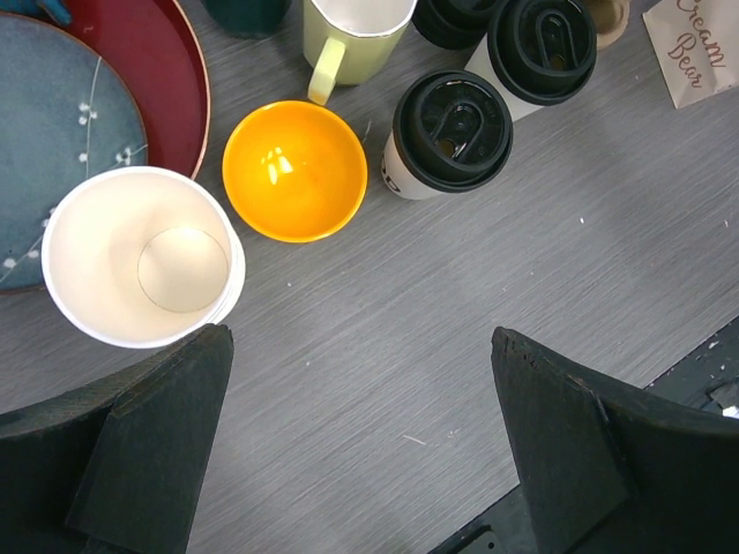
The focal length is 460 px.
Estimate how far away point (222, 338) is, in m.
0.14
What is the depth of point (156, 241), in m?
0.32
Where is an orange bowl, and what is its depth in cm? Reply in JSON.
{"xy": [293, 158], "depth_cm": 38.8}
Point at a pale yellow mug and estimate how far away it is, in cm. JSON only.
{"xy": [350, 37], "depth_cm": 31.1}
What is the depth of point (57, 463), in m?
0.07
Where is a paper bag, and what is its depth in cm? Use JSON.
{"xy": [694, 34], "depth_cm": 45.4}
